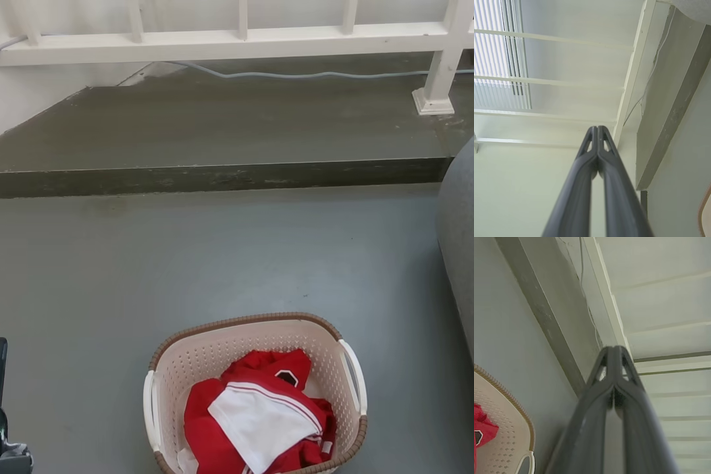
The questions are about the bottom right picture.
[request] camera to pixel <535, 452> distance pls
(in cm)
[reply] 69.6 cm.
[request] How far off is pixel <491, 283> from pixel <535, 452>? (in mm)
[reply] 515 mm.
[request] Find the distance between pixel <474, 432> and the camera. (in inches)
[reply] 18.1 in.
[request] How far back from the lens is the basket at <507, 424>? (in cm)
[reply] 50.1 cm.
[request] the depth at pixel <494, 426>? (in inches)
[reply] 19.6 in.
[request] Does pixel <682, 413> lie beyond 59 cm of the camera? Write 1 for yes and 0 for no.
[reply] 1
